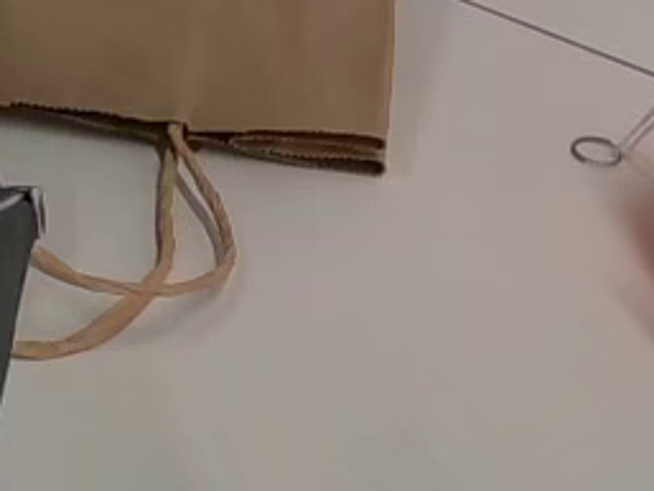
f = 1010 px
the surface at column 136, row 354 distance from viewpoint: 9.1 inches
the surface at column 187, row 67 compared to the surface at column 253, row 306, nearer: The surface at column 253, row 306
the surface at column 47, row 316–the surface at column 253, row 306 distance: 1.9 inches
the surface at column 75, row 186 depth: 10.9 inches
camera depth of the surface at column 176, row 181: 11.1 inches
